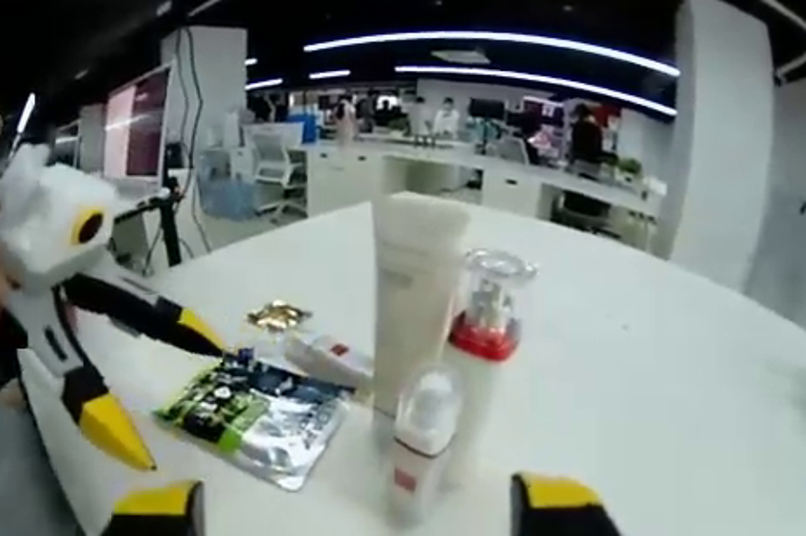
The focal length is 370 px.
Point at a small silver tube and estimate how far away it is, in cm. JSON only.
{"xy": [327, 359], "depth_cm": 33.9}
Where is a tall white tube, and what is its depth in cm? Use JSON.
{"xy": [410, 321], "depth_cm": 22.3}
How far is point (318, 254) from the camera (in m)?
0.644
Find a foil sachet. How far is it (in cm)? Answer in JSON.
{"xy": [257, 413], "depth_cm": 30.1}
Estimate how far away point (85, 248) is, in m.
0.178
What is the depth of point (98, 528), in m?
0.184
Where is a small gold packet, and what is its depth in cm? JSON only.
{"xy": [277, 316], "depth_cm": 45.1}
